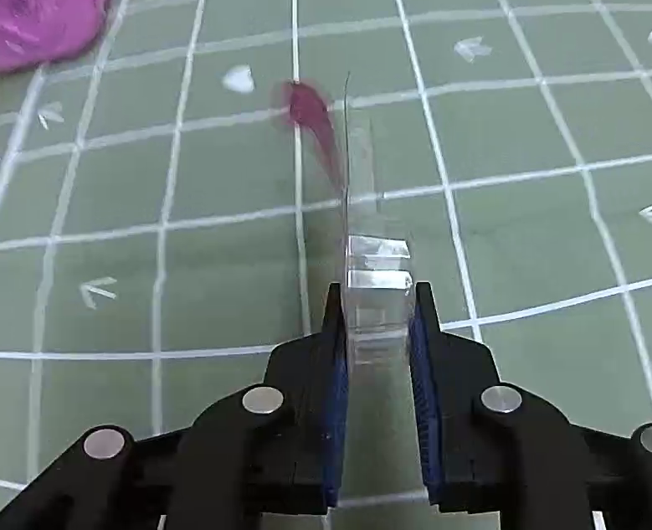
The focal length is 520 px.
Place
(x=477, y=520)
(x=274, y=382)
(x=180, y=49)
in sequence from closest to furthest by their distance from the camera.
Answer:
(x=274, y=382) < (x=477, y=520) < (x=180, y=49)

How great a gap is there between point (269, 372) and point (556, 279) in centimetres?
10.1

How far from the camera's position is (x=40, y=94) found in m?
0.225

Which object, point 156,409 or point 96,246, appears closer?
point 156,409

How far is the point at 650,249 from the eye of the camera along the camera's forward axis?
15.0 cm

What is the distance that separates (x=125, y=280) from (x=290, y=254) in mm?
60

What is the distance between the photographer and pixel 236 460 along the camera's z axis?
0.071 meters

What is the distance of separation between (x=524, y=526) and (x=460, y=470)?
0.63 inches

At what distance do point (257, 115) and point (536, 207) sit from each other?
11.1cm

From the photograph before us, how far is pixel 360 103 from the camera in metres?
0.193

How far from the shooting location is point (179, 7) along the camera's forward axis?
0.782 feet

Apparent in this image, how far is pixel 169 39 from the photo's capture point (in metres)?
0.228

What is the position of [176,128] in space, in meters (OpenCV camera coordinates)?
(-0.062, -0.054, 0.200)

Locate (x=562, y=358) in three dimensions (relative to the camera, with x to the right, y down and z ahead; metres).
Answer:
(0.069, 0.030, 0.141)

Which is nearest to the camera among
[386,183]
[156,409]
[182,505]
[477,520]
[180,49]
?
[182,505]

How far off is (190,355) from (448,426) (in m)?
0.101

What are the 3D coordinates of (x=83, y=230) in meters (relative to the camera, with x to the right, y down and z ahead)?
(-0.094, -0.010, 0.185)

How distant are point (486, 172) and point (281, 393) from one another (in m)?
0.119

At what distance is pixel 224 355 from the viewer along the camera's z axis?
158 millimetres

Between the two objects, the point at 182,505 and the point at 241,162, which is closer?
the point at 182,505

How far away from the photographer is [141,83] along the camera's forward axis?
8.51 inches

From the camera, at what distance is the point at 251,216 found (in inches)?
7.00
